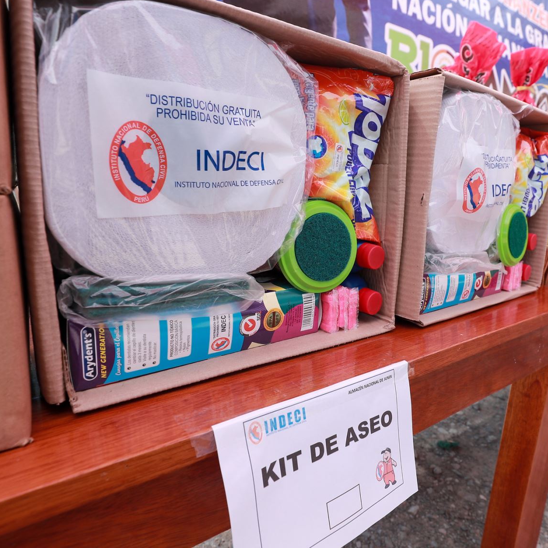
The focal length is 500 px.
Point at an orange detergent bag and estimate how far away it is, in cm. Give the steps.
Pixel: (347, 140)
Edge pixels: (347, 67), (359, 238)
Apparent size = √((359 - 347)² + (238 - 67)²) = 171 px
Physical size ≈ 19.6 cm
Depth = focal length × physical size / apparent size = 500 × 19.6 / 171 = 57.3 cm
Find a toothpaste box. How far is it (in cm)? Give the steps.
Pixel: (184, 338)
Edge pixels: (70, 360), (321, 309)
Apparent size = √((321 - 70)² + (360 - 309)²) = 256 px
Physical size ≈ 24.0 cm
Depth = focal length × physical size / apparent size = 500 × 24.0 / 256 = 46.9 cm
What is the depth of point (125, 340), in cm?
43.7
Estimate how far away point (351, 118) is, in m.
0.567
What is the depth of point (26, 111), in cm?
36.5
